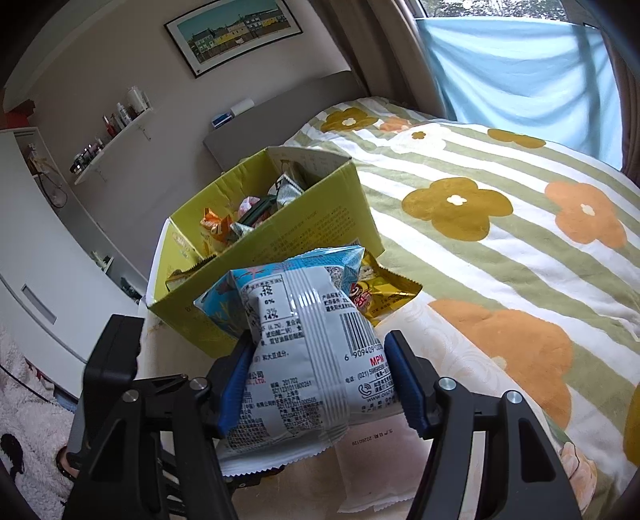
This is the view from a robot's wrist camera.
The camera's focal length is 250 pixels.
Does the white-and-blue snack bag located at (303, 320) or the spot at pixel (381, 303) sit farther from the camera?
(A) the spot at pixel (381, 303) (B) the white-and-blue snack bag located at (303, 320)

(A) the spot at pixel (381, 303)

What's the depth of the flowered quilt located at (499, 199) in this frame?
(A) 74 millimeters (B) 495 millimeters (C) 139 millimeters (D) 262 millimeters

(B) 495 millimeters

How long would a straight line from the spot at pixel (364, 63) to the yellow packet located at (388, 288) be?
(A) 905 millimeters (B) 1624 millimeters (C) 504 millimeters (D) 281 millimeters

(B) 1624 millimeters

